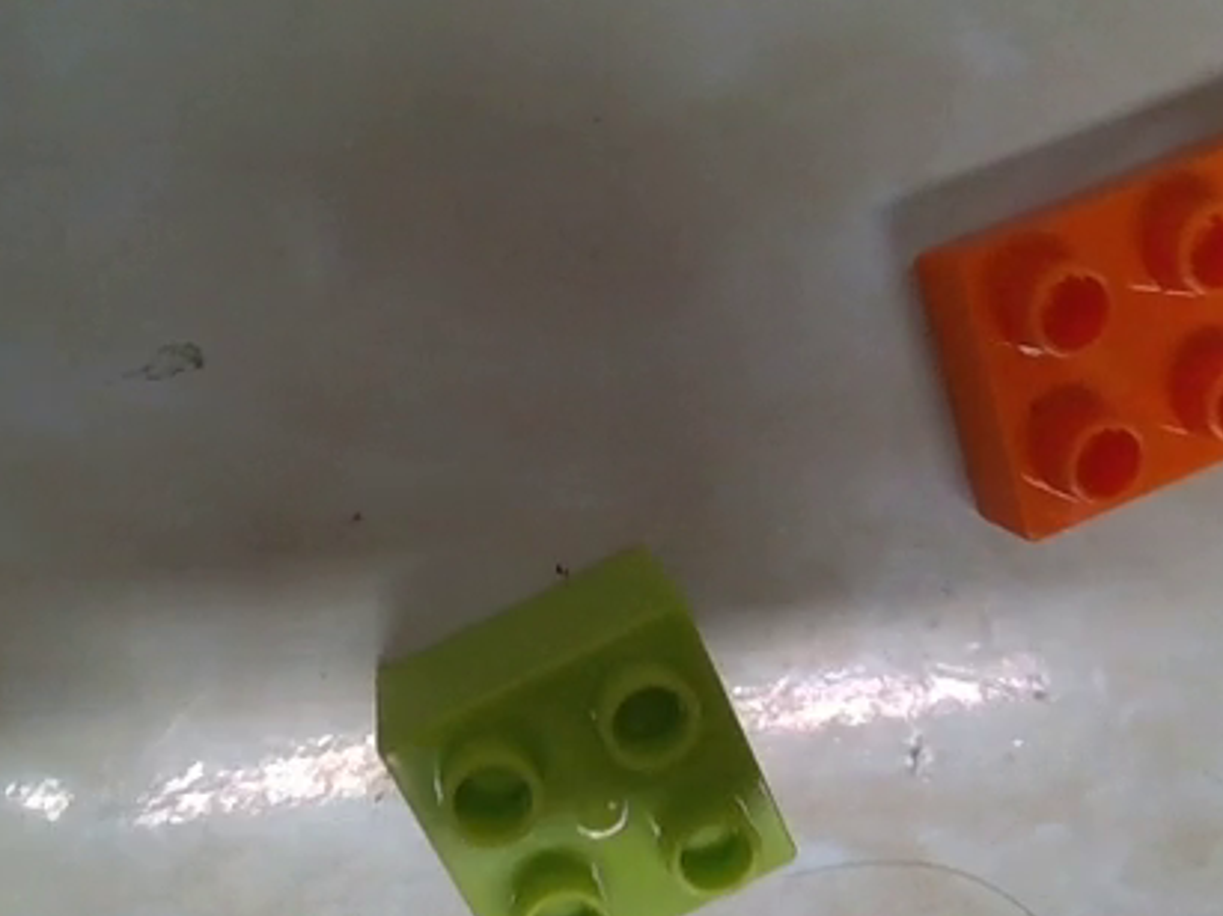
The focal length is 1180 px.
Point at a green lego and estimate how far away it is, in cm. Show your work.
Position in the image: (584, 768)
Opposite edges: (432, 841), (728, 695)
Size in pixels = √((728 − 432)² + (841 − 695)²) = 330 px
Actual size ≈ 3.1 cm
Depth = focal length × actual size / size in pixels = 1180 × 3.1 / 330 = 11.1 cm
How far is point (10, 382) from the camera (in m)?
0.11
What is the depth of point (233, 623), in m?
0.12
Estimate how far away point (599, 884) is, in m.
0.11
